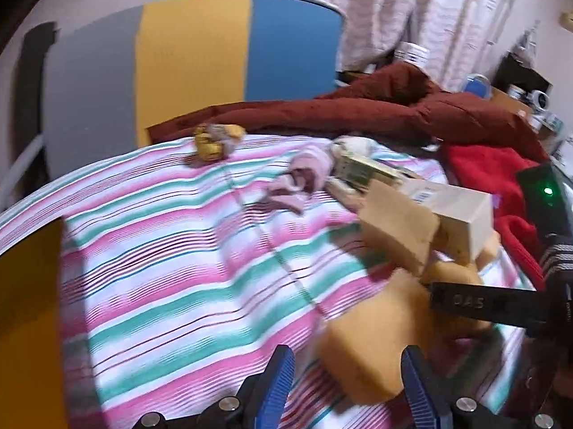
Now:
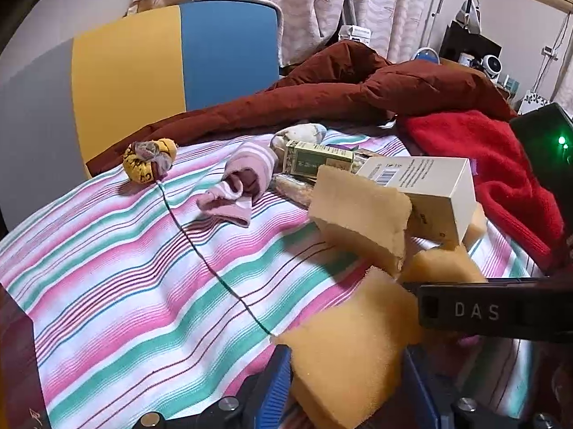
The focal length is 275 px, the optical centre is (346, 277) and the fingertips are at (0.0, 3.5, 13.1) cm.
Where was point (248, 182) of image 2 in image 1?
[307, 179]
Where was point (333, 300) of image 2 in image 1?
[365, 287]
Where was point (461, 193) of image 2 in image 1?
[480, 221]
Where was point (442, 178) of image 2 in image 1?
[466, 206]
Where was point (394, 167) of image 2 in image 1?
[430, 191]
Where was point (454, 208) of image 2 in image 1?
[472, 232]
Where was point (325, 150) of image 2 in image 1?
[375, 165]
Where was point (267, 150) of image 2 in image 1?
[326, 155]
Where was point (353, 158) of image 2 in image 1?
[397, 176]
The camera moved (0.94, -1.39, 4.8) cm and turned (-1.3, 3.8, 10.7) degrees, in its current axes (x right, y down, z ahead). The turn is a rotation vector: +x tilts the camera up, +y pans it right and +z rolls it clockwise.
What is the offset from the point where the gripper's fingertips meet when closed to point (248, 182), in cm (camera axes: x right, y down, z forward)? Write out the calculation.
Same point in image 1: (307, 179)
Lens distortion: too large to triangulate
Estimated depth ≈ 23.2 cm
Right of the camera ≈ -9.1 cm
Down from the camera ≈ -8.8 cm
Offset = (right, down, depth) − fingertips = (-9.1, -8.8, 23.2) − (0.0, 3.5, 13.1) = (-9.1, -12.3, 10.1) cm
Between the fingers? no
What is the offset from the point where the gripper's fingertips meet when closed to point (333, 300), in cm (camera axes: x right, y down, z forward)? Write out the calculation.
Same point in image 1: (365, 287)
Lens distortion: small
Without the rotation = (365, 287) rotated by (1.3, -3.8, -10.7) degrees = (348, 279)
Shift in y = 279 − 300 = -21 px
Pixels from centre = 279 − 277 = 2 px
Depth = (focal length × move down − pixels from centre × move ahead) / shift = (275 × (-1.39) − 2 × 4.8) / (-21) = (-382.25 − 9.6) / (-21) = -391.85 / (-21) = 18.7 cm
Right of the camera = (x − centre x) × depth / focal length = (333 − 346) × 18.7 / 275 = -0.9 cm
Down from the camera = (y − centre y) × depth / focal length = (300 − 277) × 18.7 / 275 = 1.6 cm
Offset = (right, down, depth) − fingertips = (-0.9, 1.6, 18.7) − (0.0, 3.5, 13.1) = (-0.9, -1.9, 5.6) cm
Between the fingers? no
